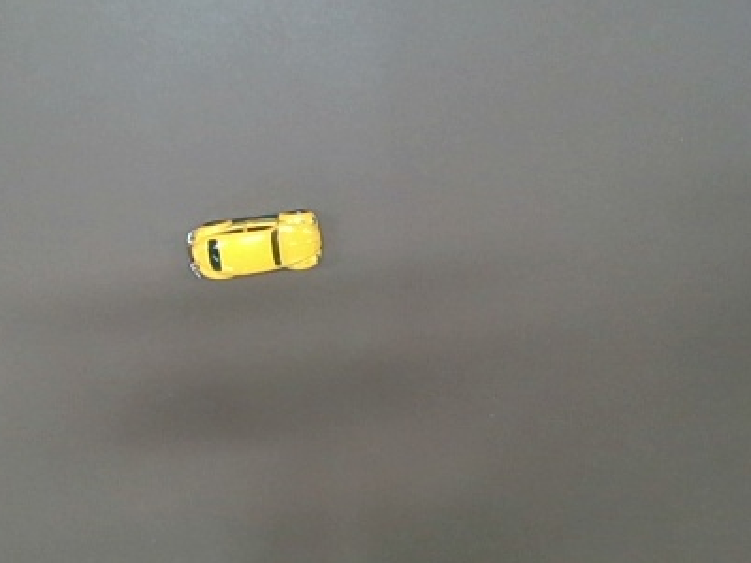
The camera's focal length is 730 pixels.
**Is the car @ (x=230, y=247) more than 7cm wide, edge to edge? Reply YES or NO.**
NO

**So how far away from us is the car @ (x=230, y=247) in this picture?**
58cm

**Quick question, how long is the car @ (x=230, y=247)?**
11cm

